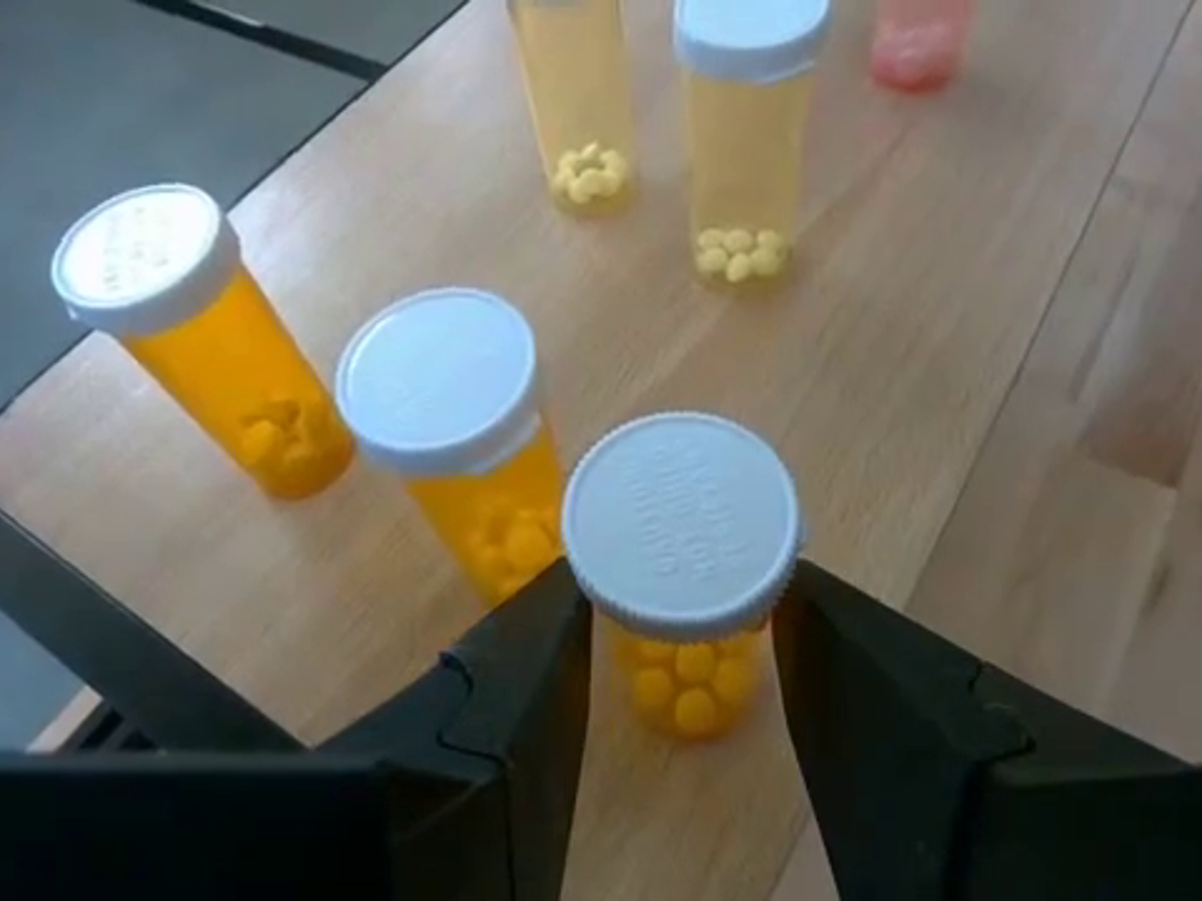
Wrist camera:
Operator: With depth measured from the camera, does `depth(the pink bottle at (920,38)) > depth(the white cap at (679,514))` hold?
Robot: Yes.
Operator: If the wrist turned the camera away from the pink bottle at (920,38), would it be turning right or left?
Robot: Left.
Operator: If the pink bottle at (920,38) is nudged a bit to the left in the camera view, does the horizontal gap between it and the white cap at (679,514) shrink?
Robot: Yes.
Operator: Relative to the yellow medicine bottle at (156,286), is steering to the right a move toward or away from it?
Robot: Away from.
Operator: Split the photo with one vertical cut so the white-capped translucent orange bottle at (747,41) and the yellow medicine bottle at (156,286) land in different parts: is the yellow medicine bottle at (156,286) in the left or right part?
Robot: Left.
